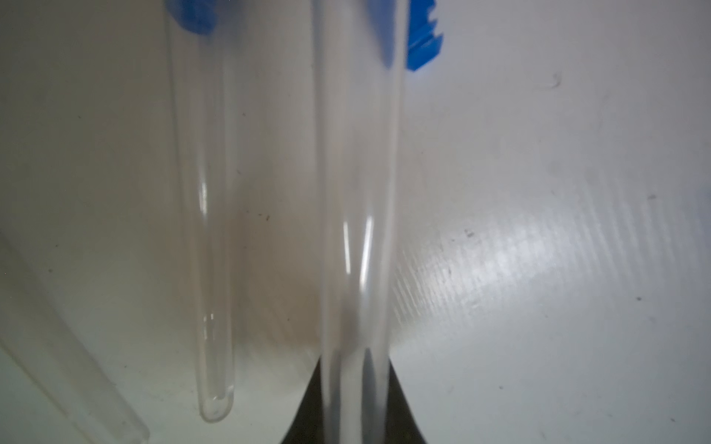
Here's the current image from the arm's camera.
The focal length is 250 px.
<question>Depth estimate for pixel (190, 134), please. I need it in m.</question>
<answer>about 0.089 m</answer>
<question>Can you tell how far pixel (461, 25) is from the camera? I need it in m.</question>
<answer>about 0.075 m</answer>
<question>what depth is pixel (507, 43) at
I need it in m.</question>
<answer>about 0.076 m</answer>
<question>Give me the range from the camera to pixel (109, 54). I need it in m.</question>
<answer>about 0.084 m</answer>
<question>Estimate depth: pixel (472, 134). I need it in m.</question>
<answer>about 0.082 m</answer>
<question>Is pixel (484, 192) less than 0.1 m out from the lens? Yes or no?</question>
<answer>yes</answer>
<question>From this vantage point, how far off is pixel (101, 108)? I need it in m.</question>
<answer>about 0.088 m</answer>
